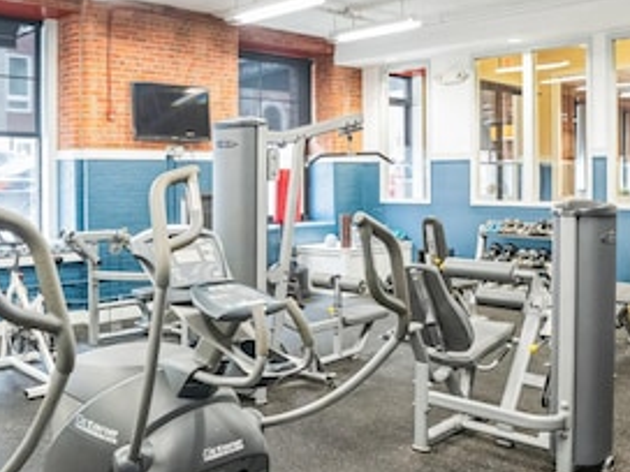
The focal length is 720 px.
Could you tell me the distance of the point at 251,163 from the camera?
4.81 m

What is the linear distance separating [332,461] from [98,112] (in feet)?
15.0

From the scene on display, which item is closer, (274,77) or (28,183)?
(28,183)

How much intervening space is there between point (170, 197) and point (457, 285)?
10.2 ft

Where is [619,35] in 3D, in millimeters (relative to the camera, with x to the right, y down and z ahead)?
(3272, -2185, 7884)

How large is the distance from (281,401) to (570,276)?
2.16 metres

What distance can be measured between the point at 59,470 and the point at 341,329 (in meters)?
3.95

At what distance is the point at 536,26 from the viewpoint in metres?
7.95

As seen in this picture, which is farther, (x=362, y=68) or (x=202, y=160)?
(x=362, y=68)

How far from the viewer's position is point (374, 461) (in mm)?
3855

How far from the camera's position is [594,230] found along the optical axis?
3604 mm

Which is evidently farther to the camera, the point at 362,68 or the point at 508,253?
the point at 362,68

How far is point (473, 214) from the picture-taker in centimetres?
912

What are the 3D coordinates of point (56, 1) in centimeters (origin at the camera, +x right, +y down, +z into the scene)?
(-254, -231, 672)

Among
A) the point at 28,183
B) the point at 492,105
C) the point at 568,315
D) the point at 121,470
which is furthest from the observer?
the point at 492,105

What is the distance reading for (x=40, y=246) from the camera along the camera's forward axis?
142 centimetres

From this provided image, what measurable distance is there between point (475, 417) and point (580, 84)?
568 centimetres

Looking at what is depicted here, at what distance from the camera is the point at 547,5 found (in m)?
7.74

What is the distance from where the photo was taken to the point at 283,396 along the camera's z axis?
503 centimetres

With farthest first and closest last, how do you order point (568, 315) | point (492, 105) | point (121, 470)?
point (492, 105), point (568, 315), point (121, 470)

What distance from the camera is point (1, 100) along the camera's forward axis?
22.7ft

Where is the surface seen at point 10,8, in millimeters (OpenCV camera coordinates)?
(-2992, -2238, 6698)

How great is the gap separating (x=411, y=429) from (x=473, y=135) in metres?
5.50
